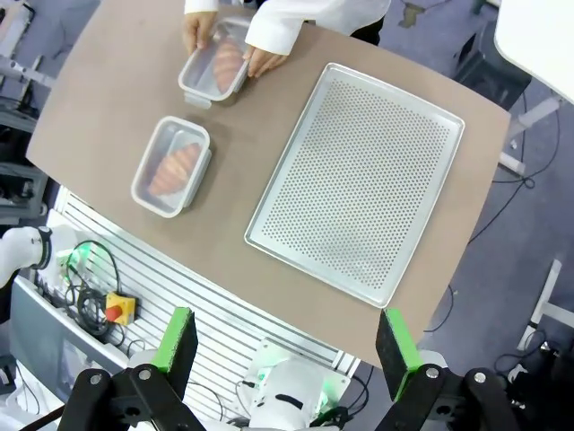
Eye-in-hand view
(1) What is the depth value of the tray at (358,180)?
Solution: 60.8 cm
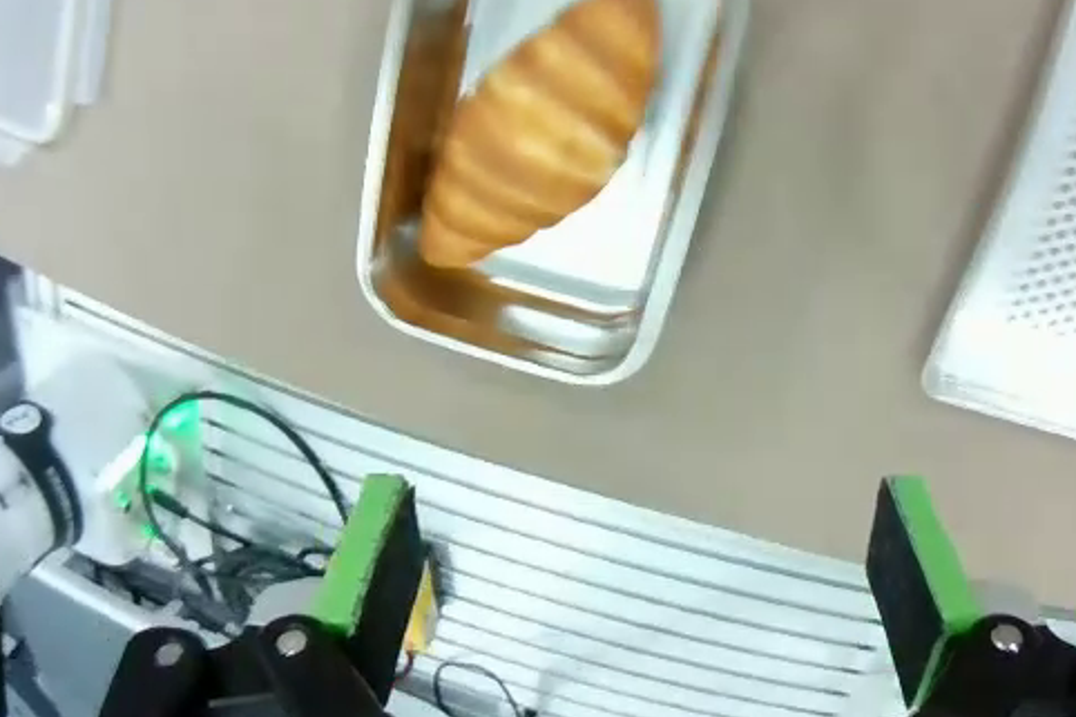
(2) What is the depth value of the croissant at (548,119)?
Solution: 30.5 cm
